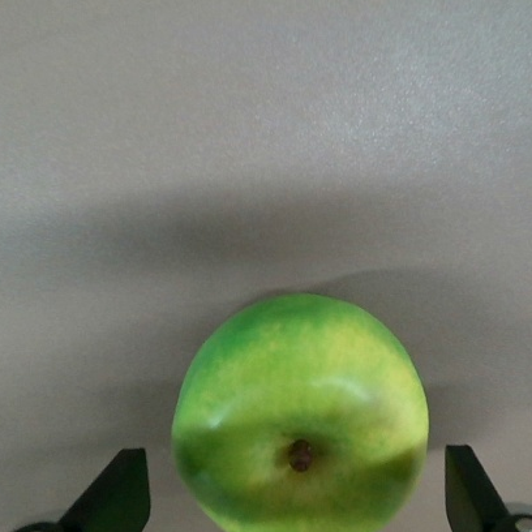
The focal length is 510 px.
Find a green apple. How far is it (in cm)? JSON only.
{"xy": [299, 434], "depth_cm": 14.4}
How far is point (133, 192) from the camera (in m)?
0.187
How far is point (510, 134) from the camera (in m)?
0.180
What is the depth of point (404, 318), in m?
0.196
